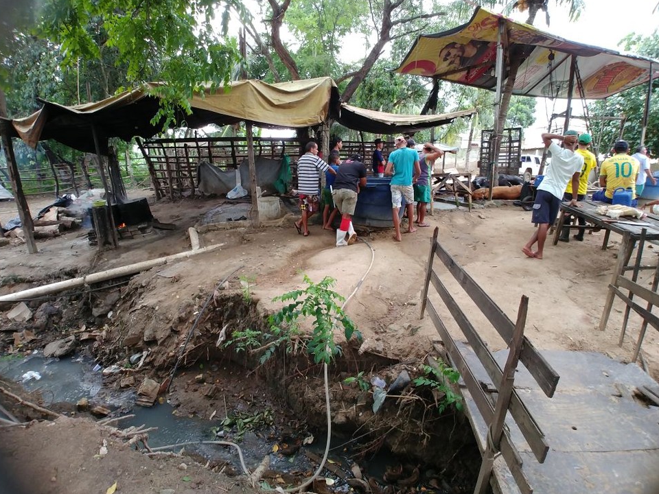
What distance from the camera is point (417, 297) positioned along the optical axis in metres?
4.25

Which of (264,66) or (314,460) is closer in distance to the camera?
(314,460)

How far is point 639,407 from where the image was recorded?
7.56 ft

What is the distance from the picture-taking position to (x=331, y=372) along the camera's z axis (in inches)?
138

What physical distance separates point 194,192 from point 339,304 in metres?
9.47

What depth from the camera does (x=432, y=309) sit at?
322 centimetres

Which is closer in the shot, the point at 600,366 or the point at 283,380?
the point at 600,366

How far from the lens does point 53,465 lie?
1.94 metres

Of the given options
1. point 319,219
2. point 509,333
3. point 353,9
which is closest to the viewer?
point 509,333

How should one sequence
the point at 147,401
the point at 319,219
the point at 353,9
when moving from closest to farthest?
the point at 147,401 → the point at 319,219 → the point at 353,9

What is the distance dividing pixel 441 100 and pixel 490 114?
10294 millimetres

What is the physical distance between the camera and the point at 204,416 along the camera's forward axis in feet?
12.7

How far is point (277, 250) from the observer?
19.7ft

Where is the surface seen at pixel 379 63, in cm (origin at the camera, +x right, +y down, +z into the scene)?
(238, -879, 1616)

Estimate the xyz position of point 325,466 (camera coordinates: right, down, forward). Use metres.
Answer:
(-0.04, 2.04, 3.16)

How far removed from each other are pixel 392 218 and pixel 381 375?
404cm

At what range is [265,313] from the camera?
13.0 ft

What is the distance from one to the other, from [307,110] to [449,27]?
1281cm

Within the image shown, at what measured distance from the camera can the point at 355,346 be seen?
11.4 ft

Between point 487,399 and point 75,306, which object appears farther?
point 75,306

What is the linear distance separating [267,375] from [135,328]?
2177 mm

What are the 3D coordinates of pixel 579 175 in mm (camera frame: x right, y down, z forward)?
(3803, -1080, 5155)

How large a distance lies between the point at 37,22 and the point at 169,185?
419 inches
